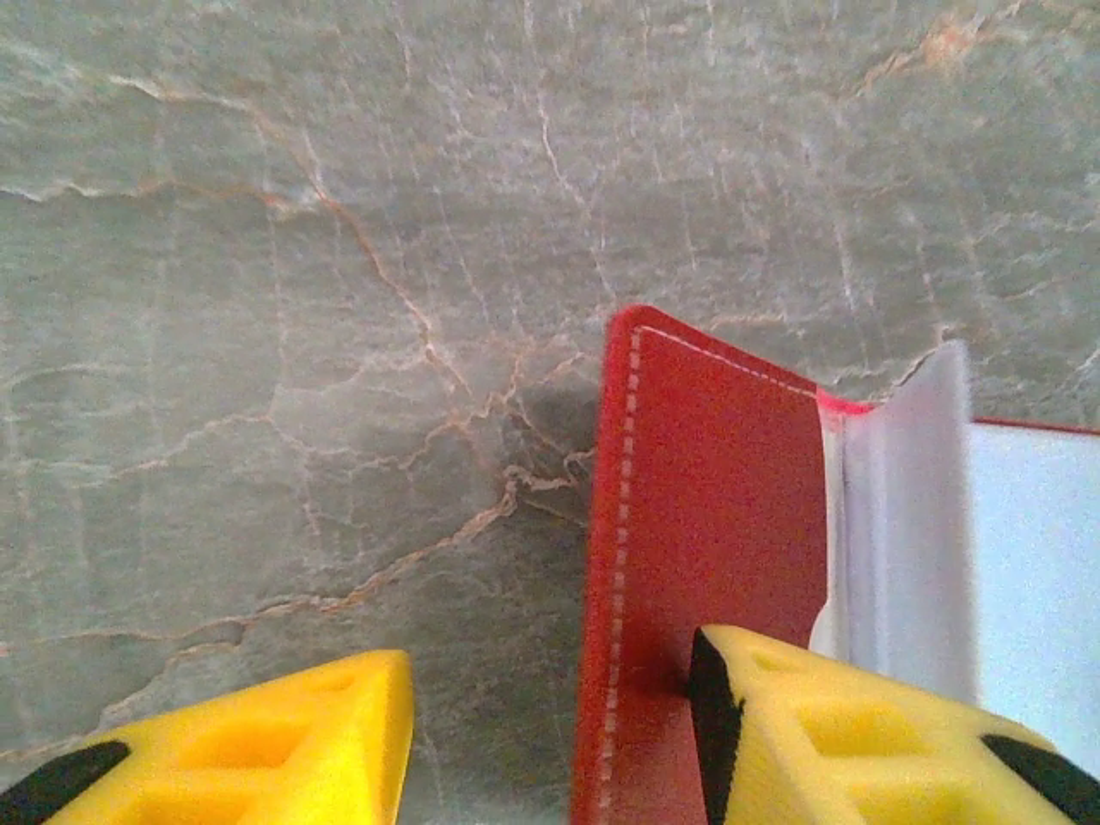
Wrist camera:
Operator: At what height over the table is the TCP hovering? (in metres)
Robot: The tips are 0.035 m up.
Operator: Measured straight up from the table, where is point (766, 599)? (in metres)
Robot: Its height is 0.019 m.
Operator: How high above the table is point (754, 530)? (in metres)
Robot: Its height is 0.023 m.
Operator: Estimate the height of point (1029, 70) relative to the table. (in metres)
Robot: Its height is 0.000 m.
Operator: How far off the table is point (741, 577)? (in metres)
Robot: Its height is 0.024 m.
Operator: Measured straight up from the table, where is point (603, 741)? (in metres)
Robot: Its height is 0.042 m.
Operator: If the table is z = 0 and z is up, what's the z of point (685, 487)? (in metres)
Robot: Its height is 0.033 m.
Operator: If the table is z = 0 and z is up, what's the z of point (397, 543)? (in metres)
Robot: It's 0.000 m up.
